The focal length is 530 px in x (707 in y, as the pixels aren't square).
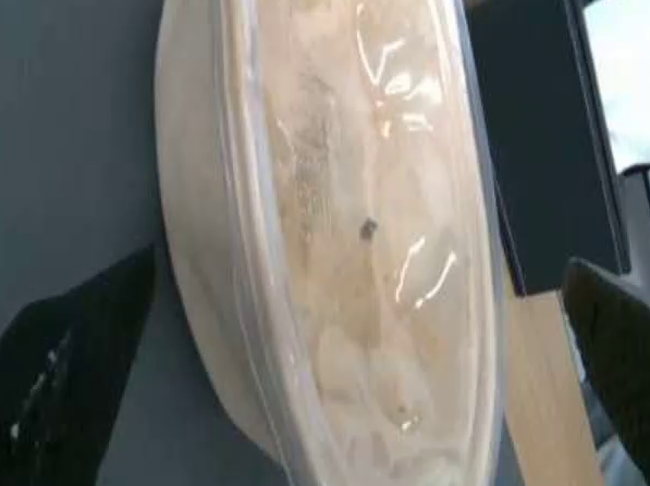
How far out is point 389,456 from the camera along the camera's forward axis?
16.0 cm

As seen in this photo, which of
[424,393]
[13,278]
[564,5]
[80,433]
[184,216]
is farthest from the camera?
[564,5]

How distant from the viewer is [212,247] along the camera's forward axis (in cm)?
14.3

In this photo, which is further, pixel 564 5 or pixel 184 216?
pixel 564 5

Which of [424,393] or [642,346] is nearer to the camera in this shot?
[642,346]

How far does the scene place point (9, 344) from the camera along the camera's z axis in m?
0.088

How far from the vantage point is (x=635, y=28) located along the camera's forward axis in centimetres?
42.0

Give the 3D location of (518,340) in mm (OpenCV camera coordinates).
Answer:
(165, 63, 452)

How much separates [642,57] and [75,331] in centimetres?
46.2

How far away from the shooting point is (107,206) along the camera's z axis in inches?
5.84

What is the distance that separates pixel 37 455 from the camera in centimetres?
7.9

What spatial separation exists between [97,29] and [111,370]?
0.086 meters

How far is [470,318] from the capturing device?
0.188m

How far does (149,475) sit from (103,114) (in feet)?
0.257

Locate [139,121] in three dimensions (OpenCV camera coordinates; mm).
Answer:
(-57, -28, 162)

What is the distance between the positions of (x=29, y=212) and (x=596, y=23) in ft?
1.408

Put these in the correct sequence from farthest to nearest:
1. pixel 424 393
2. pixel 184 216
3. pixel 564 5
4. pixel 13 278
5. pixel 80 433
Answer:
pixel 564 5, pixel 424 393, pixel 184 216, pixel 13 278, pixel 80 433

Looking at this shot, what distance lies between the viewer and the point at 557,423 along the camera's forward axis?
0.519 meters

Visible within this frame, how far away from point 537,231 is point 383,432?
0.317 metres

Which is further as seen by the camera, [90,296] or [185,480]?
[185,480]

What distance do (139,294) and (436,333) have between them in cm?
10.4

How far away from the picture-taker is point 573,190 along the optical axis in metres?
0.413

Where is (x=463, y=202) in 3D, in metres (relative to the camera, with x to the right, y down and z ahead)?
(0.050, -0.011, 0.193)
